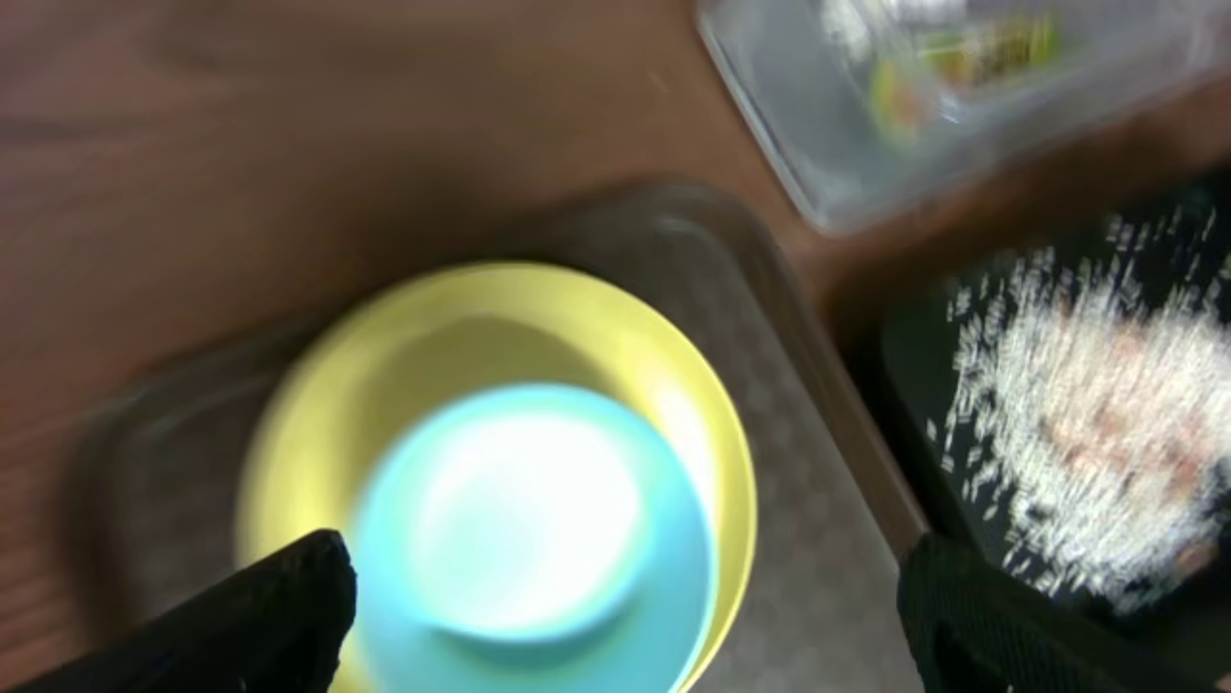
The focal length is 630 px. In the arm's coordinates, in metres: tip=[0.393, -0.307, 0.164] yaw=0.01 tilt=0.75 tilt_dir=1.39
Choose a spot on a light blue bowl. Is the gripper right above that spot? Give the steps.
Light blue bowl: at (535, 557)
Spot straight below the gripper: (547, 543)
Offset right in the image ≈ -0.004 m
Offset up in the image ≈ -0.006 m
Image right, in the arm's axes = (cos(yaw), sin(yaw)) = (cos(0.01), sin(0.01)) = (1.000, 0.010)
Image up, in the arm's axes = (-sin(yaw), cos(yaw)) = (-0.010, 1.000)
Move = offset right * image right + offset up * image up = -0.004 * (1.000, 0.010) + (-0.006) * (-0.010, 1.000) = (-0.004, -0.006) m
Goal = tip + move = (0.393, -0.307) + (-0.004, -0.006) = (0.389, -0.313) m
Length of the move = sqrt((-0.004)^2 + (-0.006)^2) = 0.007 m
Lined up (within 0.02 m)? 0.007 < 0.02, so yes
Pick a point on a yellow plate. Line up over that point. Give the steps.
Yellow plate: at (485, 326)
Spot straight below the gripper: (547, 543)
Offset right in the image ≈ -0.029 m
Offset up in the image ≈ 0.085 m
Image right, in the arm's axes = (cos(yaw), sin(yaw)) = (cos(0.01), sin(0.01)) = (1.000, 0.010)
Image up, in the arm's axes = (-sin(yaw), cos(yaw)) = (-0.010, 1.000)
Move = offset right * image right + offset up * image up = -0.029 * (1.000, 0.010) + 0.085 * (-0.010, 1.000) = (-0.030, 0.085) m
Goal = tip + move = (0.393, -0.307) + (-0.030, 0.085) = (0.363, -0.222) m
Length of the move = sqrt((-0.030)^2 + 0.085^2) = 0.090 m
Lined up already (within 0.02 m)? 0.090 >= 0.02, so no
